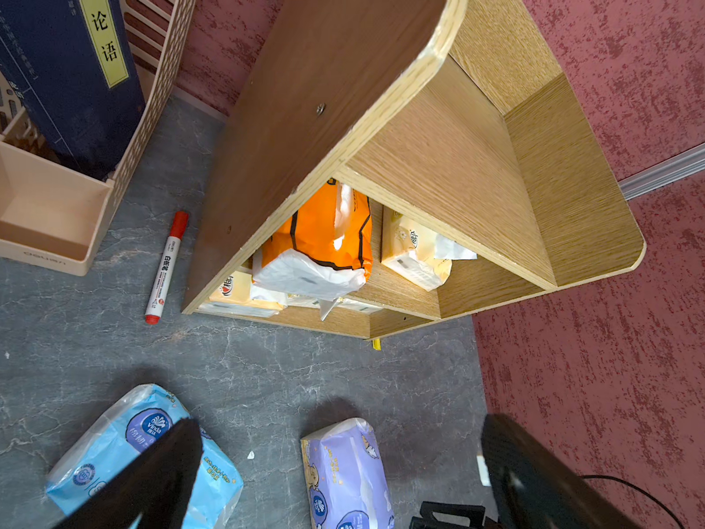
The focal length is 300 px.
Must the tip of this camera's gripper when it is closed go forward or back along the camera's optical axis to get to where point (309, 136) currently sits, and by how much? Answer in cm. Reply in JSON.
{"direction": "forward", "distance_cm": 7.9}

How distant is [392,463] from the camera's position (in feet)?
1.68

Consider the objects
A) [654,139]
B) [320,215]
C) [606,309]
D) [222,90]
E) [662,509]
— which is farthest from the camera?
[606,309]

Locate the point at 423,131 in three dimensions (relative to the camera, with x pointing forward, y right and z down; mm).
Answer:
(239, 56, -100)

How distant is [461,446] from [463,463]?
0.03m

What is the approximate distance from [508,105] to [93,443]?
1.965ft

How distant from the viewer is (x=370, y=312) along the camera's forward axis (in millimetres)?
548

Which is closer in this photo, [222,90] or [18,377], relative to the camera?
[18,377]

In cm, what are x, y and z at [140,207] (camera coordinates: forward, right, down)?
(38.1, -28.0, -7.1)

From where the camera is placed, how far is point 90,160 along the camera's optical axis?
334mm

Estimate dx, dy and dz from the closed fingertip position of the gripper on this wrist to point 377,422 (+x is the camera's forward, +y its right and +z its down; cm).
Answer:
(42.4, 4.6, 20.8)

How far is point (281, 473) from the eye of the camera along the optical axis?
39.2cm

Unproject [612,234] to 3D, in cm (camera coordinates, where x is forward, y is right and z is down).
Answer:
(31.0, 26.4, -2.9)

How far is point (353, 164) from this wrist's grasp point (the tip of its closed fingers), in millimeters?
121

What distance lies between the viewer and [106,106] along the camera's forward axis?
332mm

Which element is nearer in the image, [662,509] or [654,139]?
[662,509]

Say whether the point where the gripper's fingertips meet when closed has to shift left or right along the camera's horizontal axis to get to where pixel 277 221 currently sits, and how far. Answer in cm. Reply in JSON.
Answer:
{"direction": "left", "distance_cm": 4.8}

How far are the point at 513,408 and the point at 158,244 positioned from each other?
2.772ft

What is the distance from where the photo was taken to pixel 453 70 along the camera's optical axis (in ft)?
1.14

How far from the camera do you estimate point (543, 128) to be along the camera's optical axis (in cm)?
38.9

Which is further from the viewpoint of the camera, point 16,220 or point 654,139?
point 654,139

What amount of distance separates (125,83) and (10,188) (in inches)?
6.32

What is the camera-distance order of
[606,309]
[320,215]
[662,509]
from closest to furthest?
[320,215], [662,509], [606,309]

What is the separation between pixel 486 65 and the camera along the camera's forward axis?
14.66 inches

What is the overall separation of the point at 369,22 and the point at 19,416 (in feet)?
1.35

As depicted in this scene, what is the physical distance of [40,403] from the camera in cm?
27.1

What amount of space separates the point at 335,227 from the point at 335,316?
0.926ft
